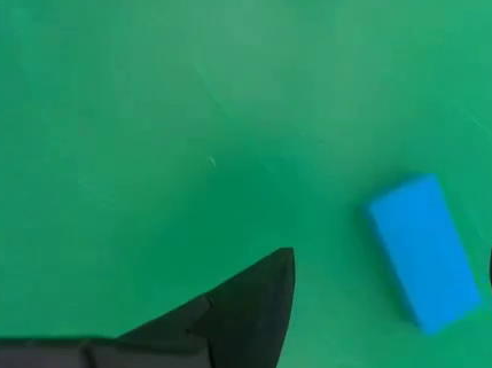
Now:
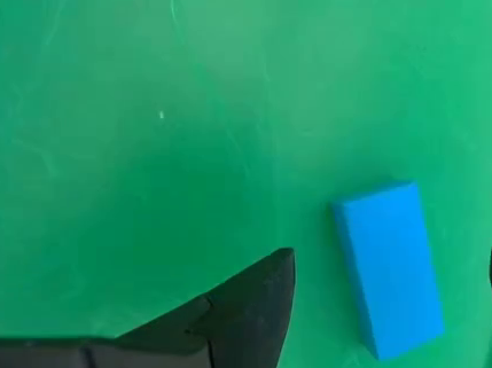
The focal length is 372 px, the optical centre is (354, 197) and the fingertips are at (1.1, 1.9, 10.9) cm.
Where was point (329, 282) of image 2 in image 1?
[368, 271]
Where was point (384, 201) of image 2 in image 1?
[409, 199]
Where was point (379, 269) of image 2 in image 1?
[409, 258]
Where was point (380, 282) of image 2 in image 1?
[412, 269]
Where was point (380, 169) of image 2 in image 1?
[404, 170]
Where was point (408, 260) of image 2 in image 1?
[436, 248]
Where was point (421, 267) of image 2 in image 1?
[449, 252]
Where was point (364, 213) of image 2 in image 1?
[390, 212]
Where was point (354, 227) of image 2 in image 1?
[383, 224]
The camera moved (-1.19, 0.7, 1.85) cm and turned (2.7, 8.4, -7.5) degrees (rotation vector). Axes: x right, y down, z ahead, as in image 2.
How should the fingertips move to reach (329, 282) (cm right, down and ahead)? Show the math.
In image 1: (368, 271)
Lens distortion: small
Corrected for the turn = (368, 271) rotated by (-2.7, -8.4, 7.5) degrees = (302, 288)
Shift in x = 302 - 329 = -27 px
Pixels from centre = 302 - 354 = -52 px
Depth = (focal length × move right - pixels from centre × move ahead) / shift = (372 × (-1.19) - (-52) × 1.85) / (-27) = (-442.68 - (-96.2)) / (-27) = -346.48 / (-27) = 12.8 cm
Right of the camera = (x - centre x) × depth / focal length = (329 - 354) × 12.8 / 372 = -0.9 cm
Down from the camera = (y - centre y) × depth / focal length = (282 - 197) × 12.8 / 372 = 2.9 cm
From the fingertips = (right, down, depth) - fingertips = (-0.9, 2.9, 12.8) - (1.1, 1.9, 10.9) = (-2.0, 1.0, 1.9) cm
Between the fingers? maybe
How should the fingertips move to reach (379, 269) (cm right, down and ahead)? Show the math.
In image 1: (409, 258)
Lens distortion: small
Corrected for the turn = (409, 258) rotated by (-2.7, -8.4, 7.5) degrees = (345, 279)
Shift in x = 345 - 379 = -34 px
Pixels from centre = 345 - 354 = -9 px
Depth = (focal length × move right - pixels from centre × move ahead) / shift = (372 × (-1.19) - (-9) × 1.85) / (-34) = (-442.68 - (-16.65)) / (-34) = -426.03 / (-34) = 12.5 cm
Right of the camera = (x - centre x) × depth / focal length = (379 - 354) × 12.5 / 372 = 0.8 cm
Down from the camera = (y - centre y) × depth / focal length = (269 - 197) × 12.5 / 372 = 2.4 cm
From the fingertips = (right, down, depth) - fingertips = (0.8, 2.4, 12.5) - (1.1, 1.9, 10.9) = (-0.3, 0.5, 1.6) cm
Between the fingers? maybe
